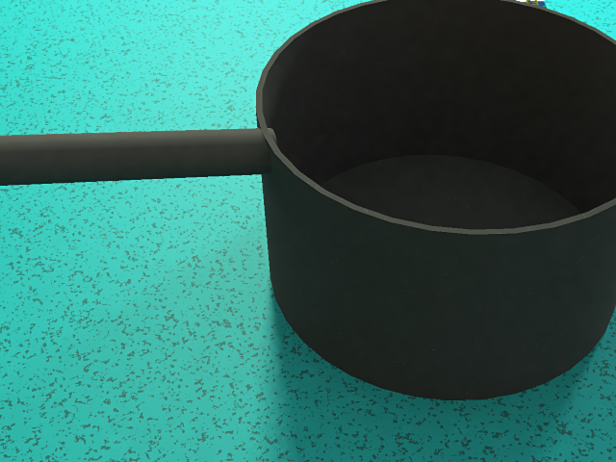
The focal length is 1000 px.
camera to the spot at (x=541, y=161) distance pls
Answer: 0.604 meters.
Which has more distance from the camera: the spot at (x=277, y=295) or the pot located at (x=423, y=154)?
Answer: The pot located at (x=423, y=154).
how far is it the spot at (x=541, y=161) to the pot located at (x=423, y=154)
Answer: 0.074 meters.
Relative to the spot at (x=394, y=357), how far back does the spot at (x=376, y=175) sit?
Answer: 0.137 meters.
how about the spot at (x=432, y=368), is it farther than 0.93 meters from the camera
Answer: No.
